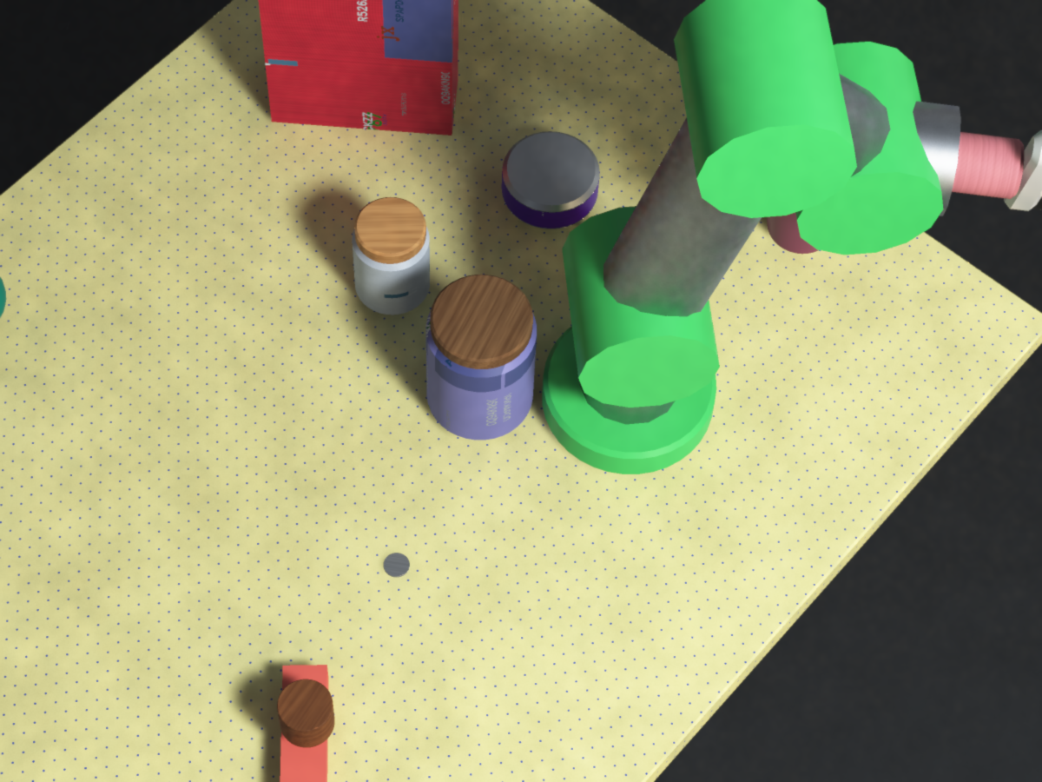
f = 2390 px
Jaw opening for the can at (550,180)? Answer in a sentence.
The can at (550,180) has a width of 0.3 ft.
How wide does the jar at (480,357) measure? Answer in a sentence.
Side to side, the width of the jar at (480,357) is about 0.3 ft.
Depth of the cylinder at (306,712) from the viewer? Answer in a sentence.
The distance between the lens and the cylinder at (306,712) is 5.9 ft.
